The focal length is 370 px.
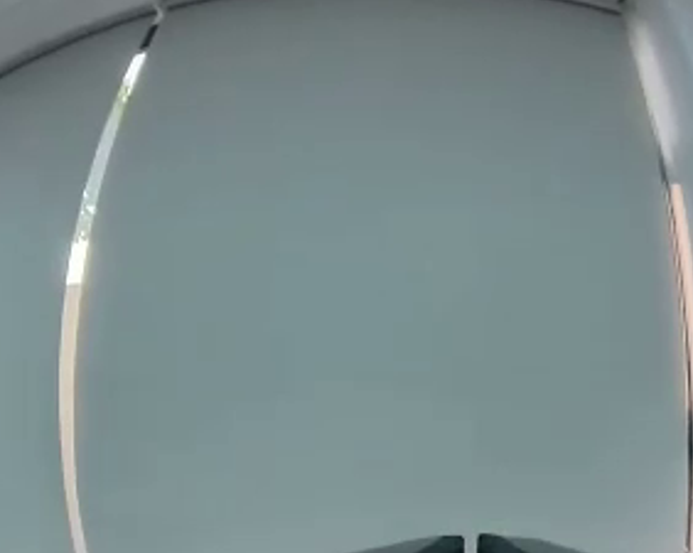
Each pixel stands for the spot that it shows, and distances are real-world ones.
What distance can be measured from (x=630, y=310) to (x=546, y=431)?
46.3cm

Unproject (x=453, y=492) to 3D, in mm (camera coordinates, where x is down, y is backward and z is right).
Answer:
(575, -850, 258)

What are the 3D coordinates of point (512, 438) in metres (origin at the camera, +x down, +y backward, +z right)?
(0.435, -0.861, 0.431)

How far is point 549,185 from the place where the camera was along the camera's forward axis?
3.455ft

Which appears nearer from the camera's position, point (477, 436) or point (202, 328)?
point (477, 436)

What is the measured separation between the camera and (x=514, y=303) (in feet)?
3.174

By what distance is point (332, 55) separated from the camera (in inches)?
52.43

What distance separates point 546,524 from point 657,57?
174.5 centimetres

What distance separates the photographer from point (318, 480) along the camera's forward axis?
0.931m

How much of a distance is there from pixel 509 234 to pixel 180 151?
3.673 ft

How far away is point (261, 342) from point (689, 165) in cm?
146.2

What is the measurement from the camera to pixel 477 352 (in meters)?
0.948

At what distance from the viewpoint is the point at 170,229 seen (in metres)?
1.233

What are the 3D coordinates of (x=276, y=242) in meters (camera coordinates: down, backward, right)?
(-0.101, -1.147, -0.204)

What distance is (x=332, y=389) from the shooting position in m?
0.994

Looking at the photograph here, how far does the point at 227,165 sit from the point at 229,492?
983 millimetres

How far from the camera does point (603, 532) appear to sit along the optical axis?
0.718 m

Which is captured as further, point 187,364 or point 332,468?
point 187,364

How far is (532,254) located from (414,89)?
2.256 ft

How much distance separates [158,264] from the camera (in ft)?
3.959

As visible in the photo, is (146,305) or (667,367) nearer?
(667,367)
